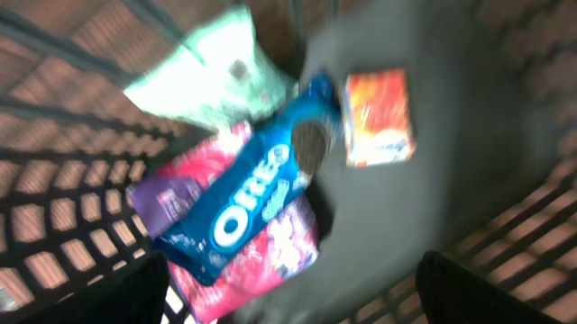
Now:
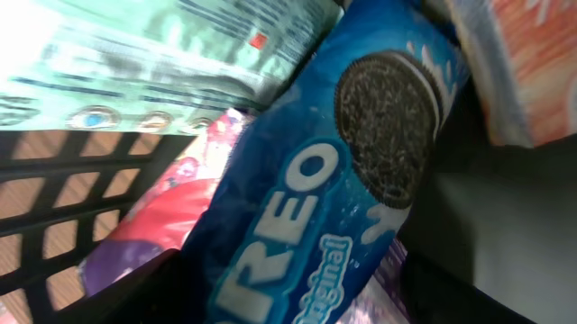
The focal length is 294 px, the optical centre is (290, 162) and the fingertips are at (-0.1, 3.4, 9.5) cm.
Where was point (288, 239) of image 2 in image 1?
[267, 179]
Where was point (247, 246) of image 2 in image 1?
[248, 178]
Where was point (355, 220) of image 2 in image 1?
[292, 176]
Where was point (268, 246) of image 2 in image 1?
[257, 179]
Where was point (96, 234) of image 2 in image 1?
[131, 174]
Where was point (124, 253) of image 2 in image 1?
[170, 181]
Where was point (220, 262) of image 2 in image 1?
[235, 183]
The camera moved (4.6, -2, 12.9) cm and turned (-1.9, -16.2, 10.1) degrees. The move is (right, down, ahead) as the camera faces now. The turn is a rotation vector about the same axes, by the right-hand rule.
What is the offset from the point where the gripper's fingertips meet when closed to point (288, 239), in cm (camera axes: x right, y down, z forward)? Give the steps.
In image 1: (267, 179)
Lens distortion: small
Without the rotation = (267, 179) rotated by (1.9, 16.2, -10.1) degrees = (353, 166)
Shift in y = 166 - 239 = -73 px
Pixels from centre = 166 - 162 = 4 px
Depth = (focal length · move down - pixels from centre · move ahead) / shift = (294 · (-2) - 4 · 12.9) / (-73) = (-588 - 51.6) / (-73) = -639.6 / (-73) = 8.8 cm
Right of the camera = (x - centre x) · depth / focal length = (288 - 290) · 8.8 / 294 = -0.1 cm
Down from the camera = (y - centre y) · depth / focal length = (239 - 162) · 8.8 / 294 = 2.3 cm
From the fingertips = (right, down, depth) - fingertips = (-0.1, 2.3, 8.8) - (-0.1, 3.4, 9.5) = (0.0, -1.1, -0.7) cm
Would closing now pinch that exact spot? maybe
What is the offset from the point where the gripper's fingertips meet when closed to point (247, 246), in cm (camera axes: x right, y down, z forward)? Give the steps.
In image 1: (248, 178)
Lens distortion: small
Without the rotation = (248, 178) rotated by (1.9, 16.2, -10.1) degrees = (334, 168)
Shift in x = 334 - 247 = 87 px
Pixels from centre = 334 - 290 = 44 px
Depth = (focal length · move right - pixels from centre · move ahead) / shift = (294 · 4.6 - 44 · 12.9) / 87 = (1352.4 - 567.6) / 87 = 784.8 / 87 = 9.0 cm
Right of the camera = (x - centre x) · depth / focal length = (247 - 290) · 9.0 / 294 = -1.3 cm
Down from the camera = (y - centre y) · depth / focal length = (246 - 162) · 9.0 / 294 = 2.6 cm
From the fingertips = (right, down, depth) - fingertips = (-1.3, 2.6, 9.0) - (-0.1, 3.4, 9.5) = (-1.2, -0.8, -0.5) cm
Would closing now pinch that exact spot? yes
